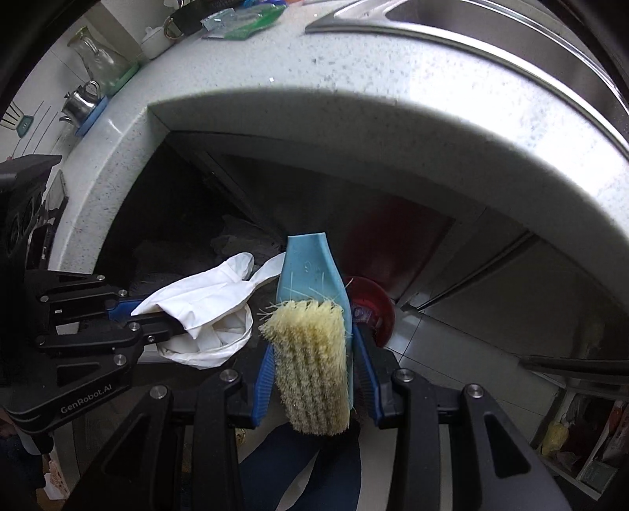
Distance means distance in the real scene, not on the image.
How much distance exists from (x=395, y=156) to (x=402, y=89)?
0.112 ft

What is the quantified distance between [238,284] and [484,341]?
885 mm

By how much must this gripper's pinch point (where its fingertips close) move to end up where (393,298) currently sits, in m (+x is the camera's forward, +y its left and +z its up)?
(0.548, -0.225, -0.054)

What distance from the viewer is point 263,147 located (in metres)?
0.160

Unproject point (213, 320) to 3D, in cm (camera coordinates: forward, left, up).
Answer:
(13.3, 6.2, -3.2)

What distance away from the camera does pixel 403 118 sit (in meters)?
0.081

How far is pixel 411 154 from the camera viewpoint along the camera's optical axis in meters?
0.096

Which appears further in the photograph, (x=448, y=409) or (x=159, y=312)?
(x=159, y=312)

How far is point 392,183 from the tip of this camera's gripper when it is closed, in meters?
0.099

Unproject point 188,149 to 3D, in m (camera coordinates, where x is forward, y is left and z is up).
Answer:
(0.234, 0.156, 0.142)

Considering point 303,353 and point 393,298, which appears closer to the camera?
point 303,353

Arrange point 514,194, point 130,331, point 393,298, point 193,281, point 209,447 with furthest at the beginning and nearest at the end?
point 393,298 > point 193,281 > point 130,331 > point 514,194 > point 209,447

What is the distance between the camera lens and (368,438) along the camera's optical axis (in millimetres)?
694

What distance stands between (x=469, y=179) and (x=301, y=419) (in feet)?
0.479

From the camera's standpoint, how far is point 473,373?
66.8 cm

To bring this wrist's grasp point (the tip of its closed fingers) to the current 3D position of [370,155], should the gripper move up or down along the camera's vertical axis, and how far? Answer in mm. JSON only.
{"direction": "up", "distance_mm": 94}

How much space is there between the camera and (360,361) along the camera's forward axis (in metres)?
0.094

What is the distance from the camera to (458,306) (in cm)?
40.8

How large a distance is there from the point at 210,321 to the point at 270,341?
0.176 ft

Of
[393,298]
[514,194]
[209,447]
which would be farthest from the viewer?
[393,298]

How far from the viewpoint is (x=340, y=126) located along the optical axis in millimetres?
103

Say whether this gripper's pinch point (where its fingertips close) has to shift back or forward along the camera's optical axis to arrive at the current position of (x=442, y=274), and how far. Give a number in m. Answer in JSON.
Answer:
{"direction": "forward", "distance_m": 0.160}

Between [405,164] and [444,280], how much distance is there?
0.840 feet

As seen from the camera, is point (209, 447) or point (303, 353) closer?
point (209, 447)

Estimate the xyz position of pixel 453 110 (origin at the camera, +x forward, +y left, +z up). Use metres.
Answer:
(0.073, -0.057, 0.066)

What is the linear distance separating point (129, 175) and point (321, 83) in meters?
0.217

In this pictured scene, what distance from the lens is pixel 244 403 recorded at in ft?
0.216
